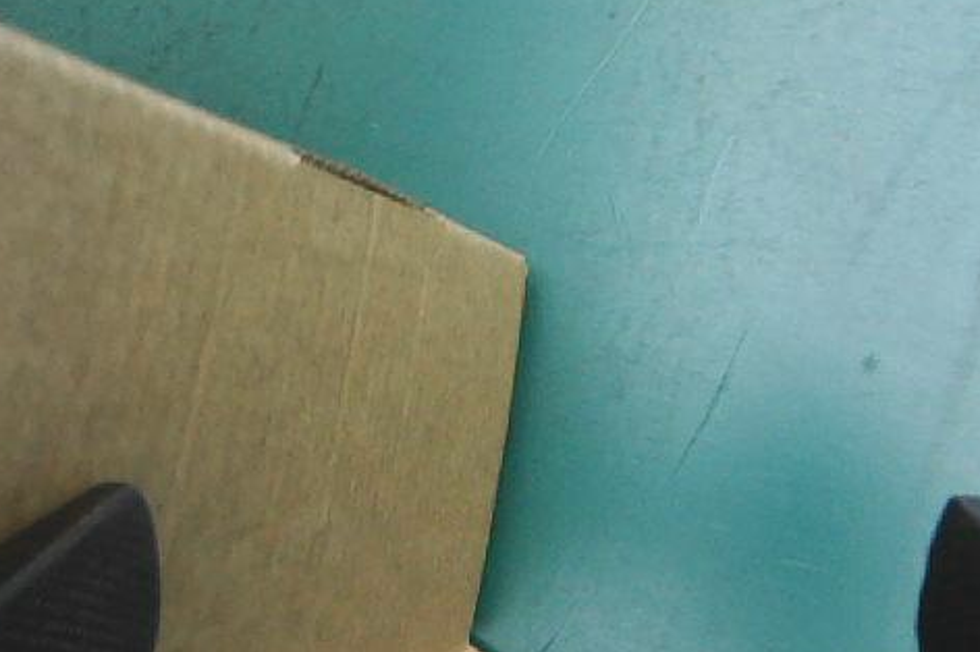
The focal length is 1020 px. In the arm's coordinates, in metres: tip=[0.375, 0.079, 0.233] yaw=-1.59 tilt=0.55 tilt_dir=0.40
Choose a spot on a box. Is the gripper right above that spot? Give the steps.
Box: pixel (123, 287)
Where the gripper would land: (669, 496)
Offset right in the picture ≈ -0.046 m
Offset up in the picture ≈ 0.031 m
Picture right, in the arm's axes = (cos(yaw), sin(yaw)) = (cos(-1.59), sin(-1.59)) = (-0.019, -1.000)
Picture up, in the arm's axes = (-sin(yaw), cos(yaw)) = (1.000, -0.019)
Move = offset right × picture right + offset up × picture up = -0.046 × (-0.019, -1.000) + 0.031 × (1.000, -0.019) = (0.032, 0.045) m
Goal = tip + move = (0.375, 0.079) + (0.032, 0.045) = (0.407, 0.124) m
Distance to move = √(0.032² + 0.045²) = 0.055 m
Lined up (within 0.02 m)? 0.055 ≥ 0.02, so no
